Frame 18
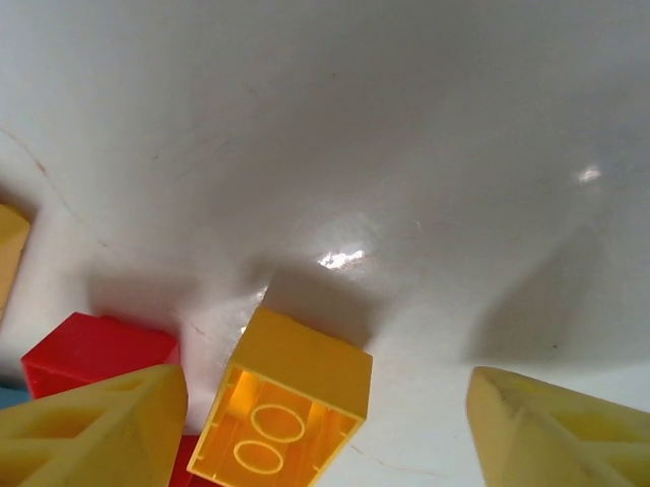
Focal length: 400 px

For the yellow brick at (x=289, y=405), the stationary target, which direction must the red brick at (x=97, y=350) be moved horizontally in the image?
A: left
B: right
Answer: B
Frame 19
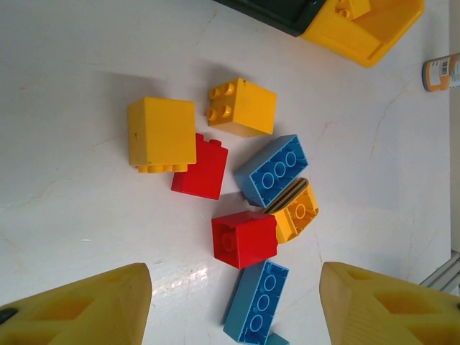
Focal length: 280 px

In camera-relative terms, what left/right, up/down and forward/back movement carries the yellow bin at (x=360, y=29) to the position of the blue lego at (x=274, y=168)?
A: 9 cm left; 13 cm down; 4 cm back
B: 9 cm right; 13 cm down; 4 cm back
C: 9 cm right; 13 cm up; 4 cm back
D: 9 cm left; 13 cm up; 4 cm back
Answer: A
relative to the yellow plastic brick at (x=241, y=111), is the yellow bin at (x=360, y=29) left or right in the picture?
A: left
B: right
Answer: B
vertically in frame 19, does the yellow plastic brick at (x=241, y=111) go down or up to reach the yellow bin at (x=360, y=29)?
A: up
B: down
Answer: A
